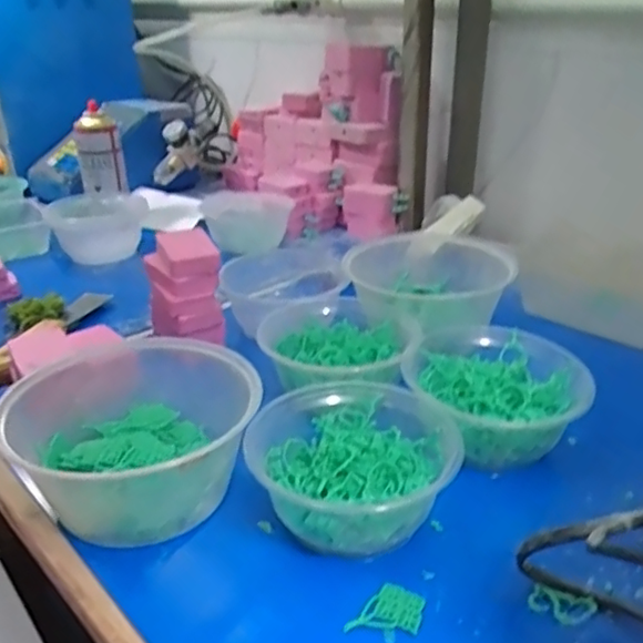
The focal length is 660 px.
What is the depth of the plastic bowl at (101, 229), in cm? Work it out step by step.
Edge pixels: (42, 212), (148, 212)
Real size ≈ 15.3 cm
Size in pixels = 148 - 42 = 106 px
Depth = focal length × real size / size in pixels = 660 × 15.3 / 106 = 95.3 cm
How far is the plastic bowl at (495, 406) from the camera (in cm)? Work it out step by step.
Edge pixels: (431, 332), (549, 451)
Real size ≈ 13.0 cm
Size in pixels = √((549 - 431)² + (451 - 332)²) = 168 px
Depth = focal length × real size / size in pixels = 660 × 13.0 / 168 = 51.1 cm
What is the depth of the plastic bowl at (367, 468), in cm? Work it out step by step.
Edge pixels: (243, 455), (464, 455)
Real size ≈ 15.0 cm
Size in pixels = 464 - 243 = 221 px
Depth = focal length × real size / size in pixels = 660 × 15.0 / 221 = 44.8 cm
